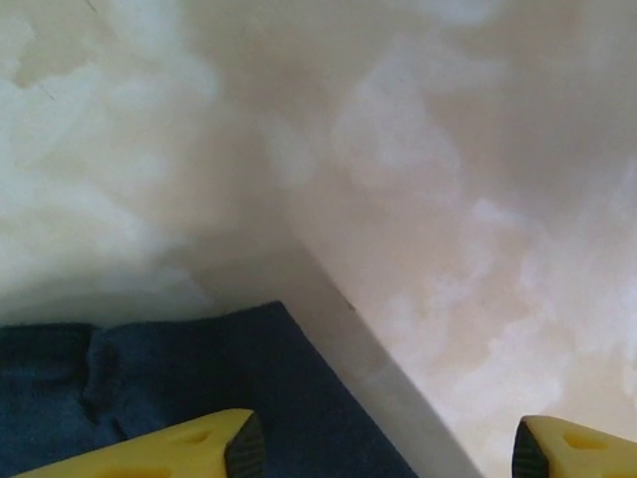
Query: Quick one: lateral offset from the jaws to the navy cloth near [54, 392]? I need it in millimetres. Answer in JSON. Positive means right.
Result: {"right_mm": -64}
